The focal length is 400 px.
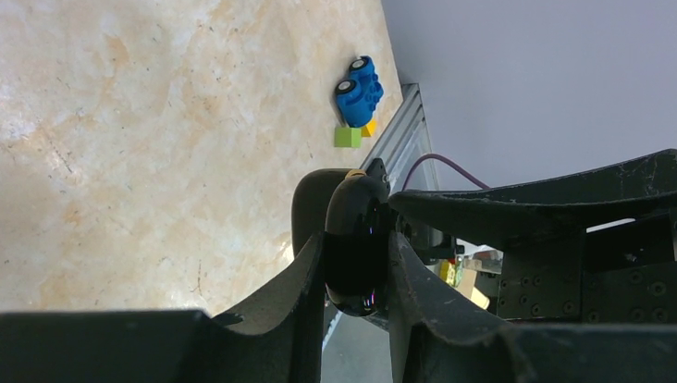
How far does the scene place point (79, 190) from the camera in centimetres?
26.4

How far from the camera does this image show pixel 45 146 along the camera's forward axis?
246mm

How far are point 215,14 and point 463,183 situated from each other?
2.143ft

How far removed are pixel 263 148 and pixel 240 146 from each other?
0.033 meters

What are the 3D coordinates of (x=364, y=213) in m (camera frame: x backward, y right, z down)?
(-0.138, 0.009, 0.007)

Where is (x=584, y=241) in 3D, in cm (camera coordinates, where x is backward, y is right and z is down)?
(-17.8, 11.4, 2.3)

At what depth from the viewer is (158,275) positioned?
12.46 inches

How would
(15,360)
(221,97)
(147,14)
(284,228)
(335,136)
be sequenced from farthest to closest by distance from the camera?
(335,136)
(284,228)
(221,97)
(147,14)
(15,360)

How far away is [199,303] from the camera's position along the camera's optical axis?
0.352 m

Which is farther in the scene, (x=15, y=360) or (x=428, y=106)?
(x=428, y=106)

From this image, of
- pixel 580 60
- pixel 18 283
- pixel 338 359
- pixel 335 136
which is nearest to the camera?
pixel 18 283

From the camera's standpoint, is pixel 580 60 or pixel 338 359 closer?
pixel 338 359

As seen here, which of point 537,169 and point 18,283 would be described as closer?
point 18,283

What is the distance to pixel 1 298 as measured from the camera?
23.3 cm

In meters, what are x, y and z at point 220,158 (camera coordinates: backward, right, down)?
(-0.362, -0.105, -0.029)

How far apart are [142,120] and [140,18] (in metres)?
0.072

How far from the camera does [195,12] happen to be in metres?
0.329

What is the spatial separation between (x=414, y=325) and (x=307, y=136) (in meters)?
0.411

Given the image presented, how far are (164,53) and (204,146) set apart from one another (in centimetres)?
7.9

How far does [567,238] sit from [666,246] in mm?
38

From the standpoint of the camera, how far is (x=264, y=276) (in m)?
0.422

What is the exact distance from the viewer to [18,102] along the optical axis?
23.4 cm

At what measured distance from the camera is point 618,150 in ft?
2.184
